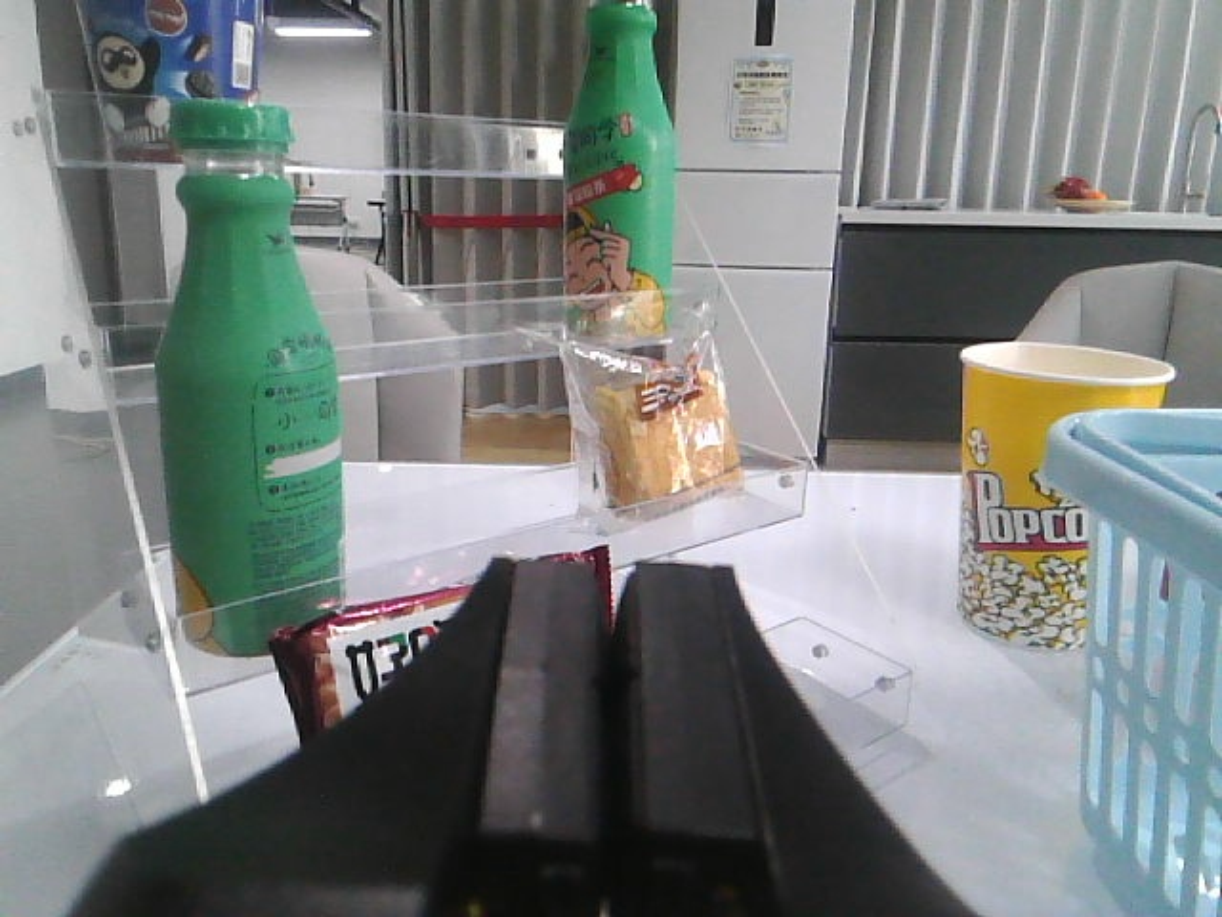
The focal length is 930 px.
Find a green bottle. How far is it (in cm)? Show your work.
Pixel: (249, 386)
Edge pixels: (224, 101), (267, 638)
Size in the image = √((267 - 224)² + (638 - 101)²) = 539 px
Actual size ≈ 19.4 cm
Depth = focal length × actual size / size in the image = 930 × 19.4 / 539 = 33.5 cm
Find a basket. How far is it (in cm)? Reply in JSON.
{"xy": [1142, 469], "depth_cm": 33.4}
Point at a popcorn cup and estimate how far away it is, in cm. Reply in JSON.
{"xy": [1020, 530], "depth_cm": 57.6}
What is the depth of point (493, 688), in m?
0.09
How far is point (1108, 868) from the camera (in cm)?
39.2
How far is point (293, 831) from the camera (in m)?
0.07
